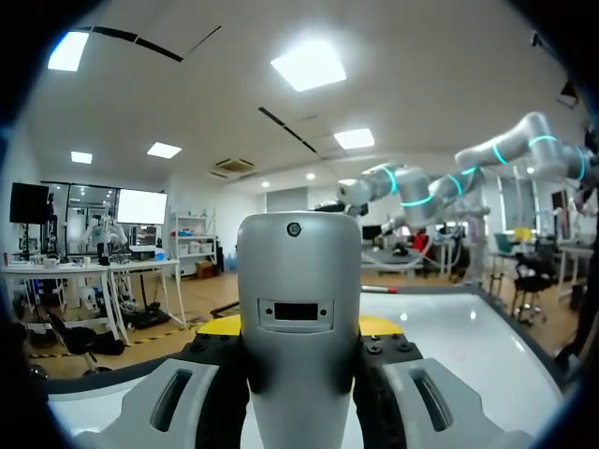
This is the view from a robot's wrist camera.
what's the gap in depth from the surface at <343, 353> to the surface at <379, 195> Answer: Approx. 49.7 cm.
Calculate the distance from the surface at <214, 265> to the surface at <354, 196>. Answer: Approx. 468.7 cm.
From where this photo was taken, how far away is the surface at <158, 175>? Answer: Approx. 390.4 cm.
Is distance camera to the surface at <214, 265> smaller than 290 cm? (yes/no) Answer: No.
